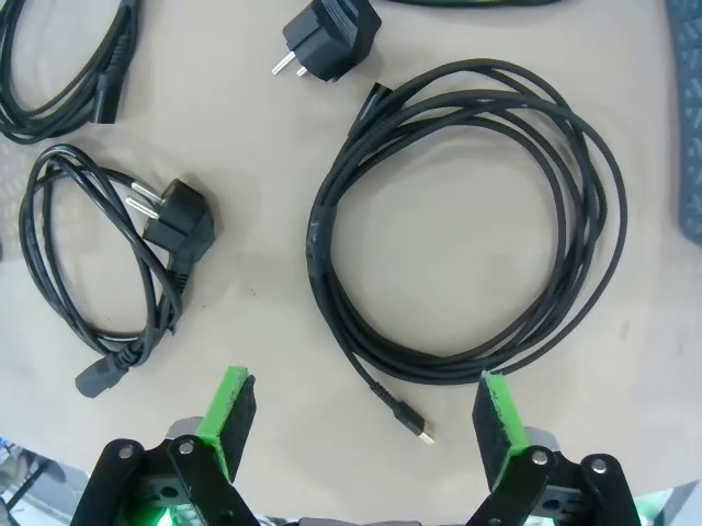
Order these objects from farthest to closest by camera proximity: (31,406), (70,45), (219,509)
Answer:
(31,406) → (70,45) → (219,509)

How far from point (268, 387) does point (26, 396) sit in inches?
12.55

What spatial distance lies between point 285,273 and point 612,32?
227 mm

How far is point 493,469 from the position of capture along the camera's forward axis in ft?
0.32

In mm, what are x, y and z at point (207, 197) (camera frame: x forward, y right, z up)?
(213, -84, 41)

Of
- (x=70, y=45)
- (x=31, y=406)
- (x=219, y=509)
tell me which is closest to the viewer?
(x=219, y=509)

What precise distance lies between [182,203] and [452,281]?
0.15m

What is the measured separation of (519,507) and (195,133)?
0.722 feet

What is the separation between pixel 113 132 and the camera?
206mm

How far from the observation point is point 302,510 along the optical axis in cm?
29.8

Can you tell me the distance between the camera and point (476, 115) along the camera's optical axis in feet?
0.59

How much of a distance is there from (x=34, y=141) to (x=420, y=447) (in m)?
0.35

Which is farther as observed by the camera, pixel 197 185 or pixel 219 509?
pixel 197 185

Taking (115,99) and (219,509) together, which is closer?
(219,509)

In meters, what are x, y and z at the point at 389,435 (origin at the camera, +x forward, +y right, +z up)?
(0.254, 0.023, -0.112)

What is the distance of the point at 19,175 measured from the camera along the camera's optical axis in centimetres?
22.6

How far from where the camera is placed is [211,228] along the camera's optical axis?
0.668ft

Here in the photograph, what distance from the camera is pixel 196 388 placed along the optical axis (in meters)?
0.26

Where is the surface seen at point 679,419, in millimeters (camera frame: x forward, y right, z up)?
(224, 256, -118)

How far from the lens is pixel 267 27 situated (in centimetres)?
17.7

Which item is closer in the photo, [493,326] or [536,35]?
[536,35]

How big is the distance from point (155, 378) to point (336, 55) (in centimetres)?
25.2

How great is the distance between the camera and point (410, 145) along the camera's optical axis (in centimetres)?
19.0
